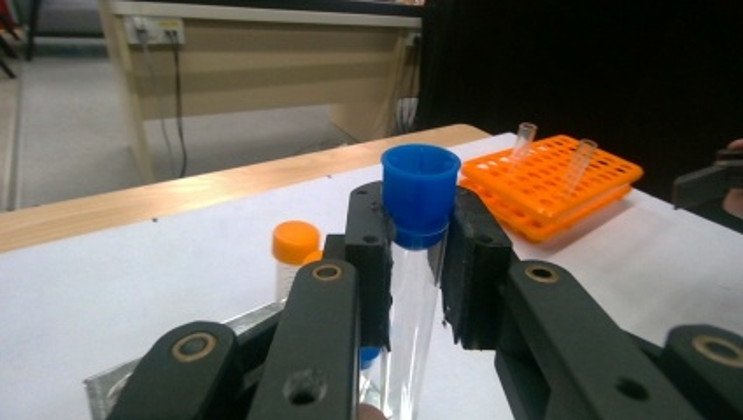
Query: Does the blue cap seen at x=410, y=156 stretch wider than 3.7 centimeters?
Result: no
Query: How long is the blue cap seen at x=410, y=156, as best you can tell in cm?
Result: Physically, the blue cap seen at x=410, y=156 is about 2.8 centimeters in length.
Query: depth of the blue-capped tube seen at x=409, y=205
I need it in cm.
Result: Seen from the camera, the blue-capped tube seen at x=409, y=205 lies at a depth of 9.2 centimeters.
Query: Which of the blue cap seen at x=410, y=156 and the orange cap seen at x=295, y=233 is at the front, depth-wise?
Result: From the camera's viewpoint, the closer of the blue cap seen at x=410, y=156 and the orange cap seen at x=295, y=233 is the blue cap.
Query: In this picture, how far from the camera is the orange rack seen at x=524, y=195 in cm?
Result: The camera sees the orange rack seen at x=524, y=195 at a depth of 39.9 centimeters.
